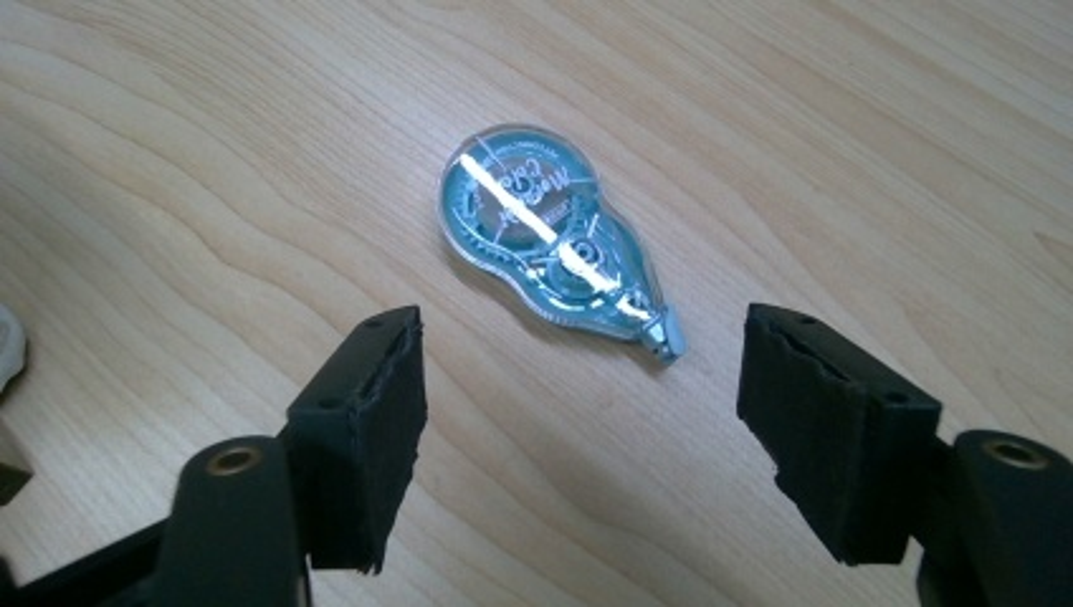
Prompt: length the blue correction tape dispenser please
Options: 8 cm | 40 cm | 18 cm | 4 cm
Response: 8 cm

Prompt: Can I get the width of the blue correction tape dispenser?
Options: 7 cm | 2 cm | 4 cm
Response: 4 cm

Prompt: So how far away from us is the blue correction tape dispenser in this picture?
Options: 5 cm | 2 cm | 17 cm | 9 cm
Response: 17 cm

